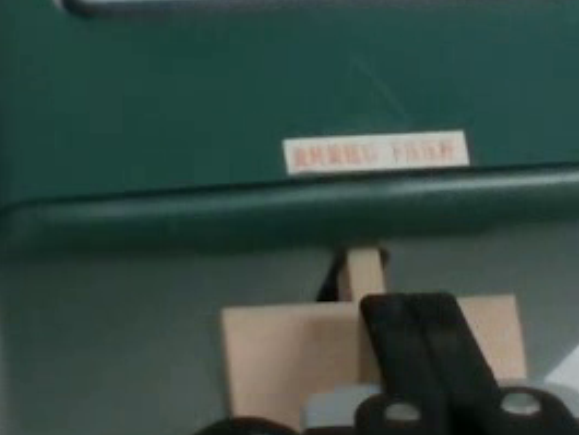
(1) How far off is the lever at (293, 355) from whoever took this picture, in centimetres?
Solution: 21.1cm
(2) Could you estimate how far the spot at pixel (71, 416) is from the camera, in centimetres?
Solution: 30.0cm
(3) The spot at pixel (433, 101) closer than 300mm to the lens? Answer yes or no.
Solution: yes
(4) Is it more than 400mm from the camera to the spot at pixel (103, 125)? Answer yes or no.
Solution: no
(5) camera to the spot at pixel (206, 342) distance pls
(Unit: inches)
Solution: 10.2in
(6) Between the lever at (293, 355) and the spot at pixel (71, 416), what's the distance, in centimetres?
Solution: 10.5cm
